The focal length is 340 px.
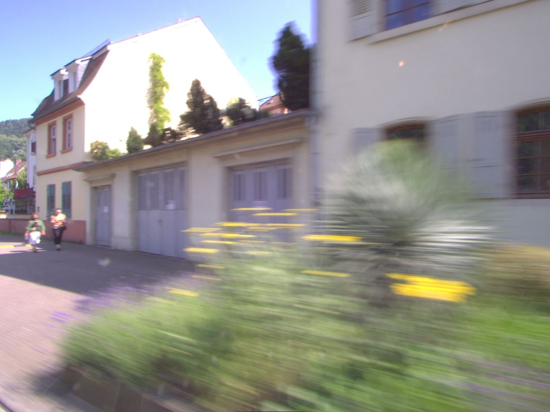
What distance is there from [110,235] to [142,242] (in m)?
3.12

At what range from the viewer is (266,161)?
28.9 feet

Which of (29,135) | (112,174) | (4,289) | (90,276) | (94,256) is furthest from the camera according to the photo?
(29,135)

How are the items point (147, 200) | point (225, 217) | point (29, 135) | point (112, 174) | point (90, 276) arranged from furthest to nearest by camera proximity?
point (29, 135) → point (112, 174) → point (147, 200) → point (225, 217) → point (90, 276)

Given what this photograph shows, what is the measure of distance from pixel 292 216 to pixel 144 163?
7361mm

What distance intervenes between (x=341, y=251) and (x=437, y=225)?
74 centimetres

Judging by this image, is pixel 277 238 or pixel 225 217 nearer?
pixel 277 238

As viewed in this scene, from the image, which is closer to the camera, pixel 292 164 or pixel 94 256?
pixel 292 164

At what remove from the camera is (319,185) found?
749 cm

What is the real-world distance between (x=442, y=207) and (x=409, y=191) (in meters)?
0.34

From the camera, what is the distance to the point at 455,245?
2.25 metres

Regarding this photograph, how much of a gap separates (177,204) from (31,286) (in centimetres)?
549

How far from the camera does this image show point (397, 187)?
8.64 ft

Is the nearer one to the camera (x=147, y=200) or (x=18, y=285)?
(x=18, y=285)

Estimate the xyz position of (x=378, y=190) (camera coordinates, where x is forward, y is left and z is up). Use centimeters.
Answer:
(258, -79, 12)

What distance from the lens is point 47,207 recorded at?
2030cm

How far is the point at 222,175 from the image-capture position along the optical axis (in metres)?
9.79

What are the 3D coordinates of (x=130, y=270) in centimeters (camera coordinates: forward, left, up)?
(909, 392, -167)

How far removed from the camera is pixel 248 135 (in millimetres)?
9000

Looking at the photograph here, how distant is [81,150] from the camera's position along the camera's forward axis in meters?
17.5

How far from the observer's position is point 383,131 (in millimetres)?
6862

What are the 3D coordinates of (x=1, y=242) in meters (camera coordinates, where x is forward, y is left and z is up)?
(17.22, 14.00, -1.81)

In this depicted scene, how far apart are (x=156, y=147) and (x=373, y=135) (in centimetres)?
739
